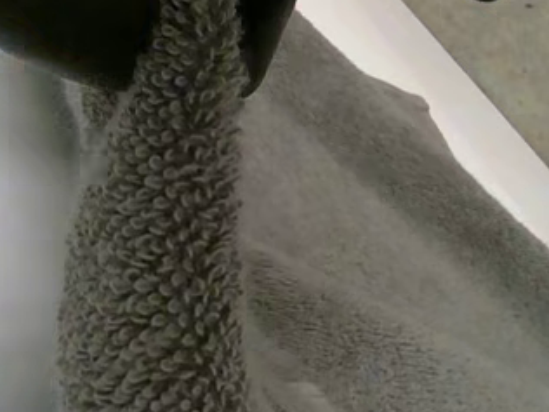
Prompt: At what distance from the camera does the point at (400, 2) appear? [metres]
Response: approximately 0.865 metres

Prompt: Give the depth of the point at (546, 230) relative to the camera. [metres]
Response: approximately 0.632 metres

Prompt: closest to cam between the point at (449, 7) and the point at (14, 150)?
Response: the point at (14, 150)

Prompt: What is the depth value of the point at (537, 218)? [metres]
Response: approximately 0.638 metres

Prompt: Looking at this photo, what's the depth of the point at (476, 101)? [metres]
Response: approximately 0.763 metres

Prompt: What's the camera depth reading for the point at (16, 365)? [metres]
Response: approximately 0.200 metres

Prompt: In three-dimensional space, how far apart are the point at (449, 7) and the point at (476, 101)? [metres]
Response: approximately 0.146 metres

